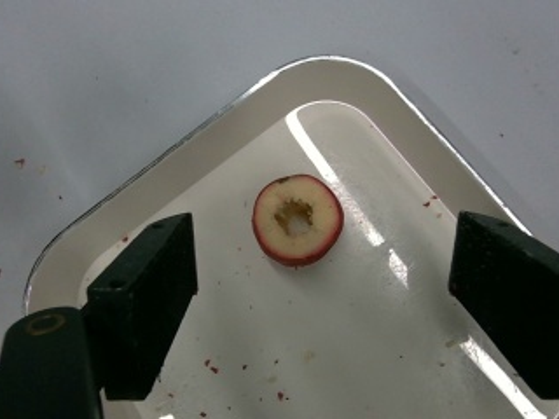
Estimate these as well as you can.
[request] For my depth test, please say which of the spot at pixel column 114, row 177 and the spot at pixel column 145, row 311 is the farther object.
[reply] The spot at pixel column 114, row 177
[request] Camera distance of the spot at pixel column 507, row 386?
[reply] 11.6 cm
[request] Say the depth of the spot at pixel column 528, row 67.
[reply] 13.5 cm
[request] How far does the spot at pixel column 510, row 103 lie from the point of view of this shot?
[reply] 13.4 cm
[request] Guess how far the spot at pixel column 25, row 281 is from the lens.
[reply] 15.5 cm
[request] If I'm looking through this camera, how far away is the spot at pixel column 96, row 348?
[reply] 6.7 cm
